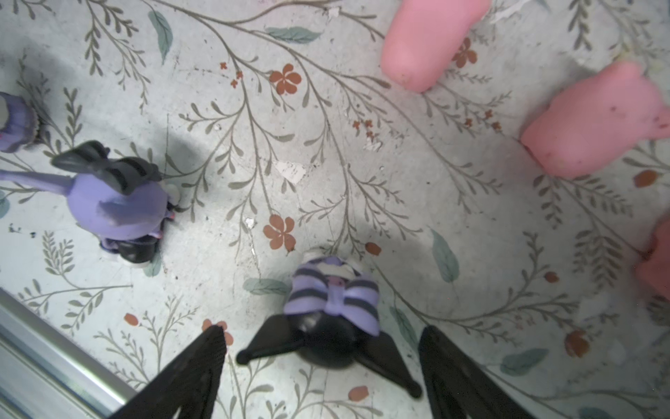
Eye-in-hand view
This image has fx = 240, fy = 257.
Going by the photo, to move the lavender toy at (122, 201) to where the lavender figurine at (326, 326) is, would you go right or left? right
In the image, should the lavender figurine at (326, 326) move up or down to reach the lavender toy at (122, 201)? up
